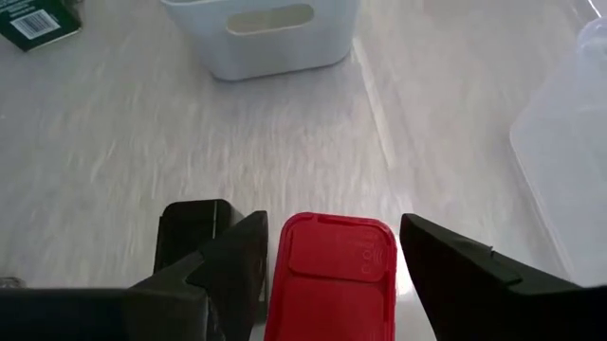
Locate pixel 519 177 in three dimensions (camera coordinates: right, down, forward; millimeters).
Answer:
(148, 4, 214)

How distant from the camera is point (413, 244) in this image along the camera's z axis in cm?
9.4

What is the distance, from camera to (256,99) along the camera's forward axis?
0.846 ft

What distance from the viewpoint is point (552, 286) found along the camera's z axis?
0.058 metres

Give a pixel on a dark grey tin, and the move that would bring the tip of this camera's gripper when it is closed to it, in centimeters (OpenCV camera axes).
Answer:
(192, 227), offset (-6.0, 0.5, 2.1)

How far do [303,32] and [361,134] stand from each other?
86mm

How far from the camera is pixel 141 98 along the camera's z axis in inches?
10.62

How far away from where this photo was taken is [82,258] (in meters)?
0.215

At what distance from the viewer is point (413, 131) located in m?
0.234

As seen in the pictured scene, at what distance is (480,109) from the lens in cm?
23.7

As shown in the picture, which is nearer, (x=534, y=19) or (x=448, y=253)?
(x=448, y=253)

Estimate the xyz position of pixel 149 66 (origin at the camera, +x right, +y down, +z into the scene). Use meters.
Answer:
(-0.148, -0.099, 0.284)

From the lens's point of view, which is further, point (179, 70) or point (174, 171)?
point (179, 70)

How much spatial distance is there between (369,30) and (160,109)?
19.8cm

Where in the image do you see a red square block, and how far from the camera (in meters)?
[332, 276], 0.117 meters

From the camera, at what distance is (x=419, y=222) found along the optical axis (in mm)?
96

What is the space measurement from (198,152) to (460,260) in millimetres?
213

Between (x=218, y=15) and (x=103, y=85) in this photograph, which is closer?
(x=218, y=15)

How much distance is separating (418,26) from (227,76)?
176 millimetres
